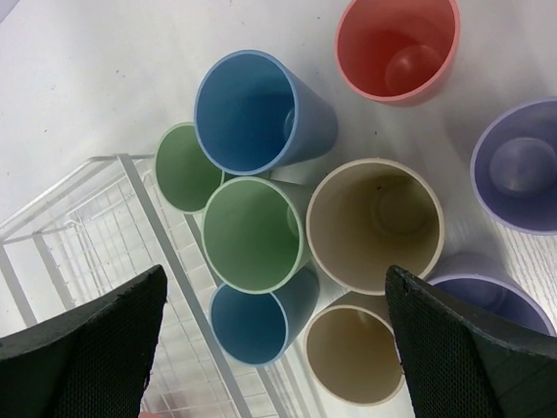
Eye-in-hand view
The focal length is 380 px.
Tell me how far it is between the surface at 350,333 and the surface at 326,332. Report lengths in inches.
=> About 1.8 inches.
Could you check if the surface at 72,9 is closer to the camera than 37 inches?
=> yes
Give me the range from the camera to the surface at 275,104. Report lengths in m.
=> Close to 0.362 meters.
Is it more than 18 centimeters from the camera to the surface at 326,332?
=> yes
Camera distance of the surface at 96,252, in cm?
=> Approximately 54.8 centimeters.
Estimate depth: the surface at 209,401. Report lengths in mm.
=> Estimated at 482 millimeters.
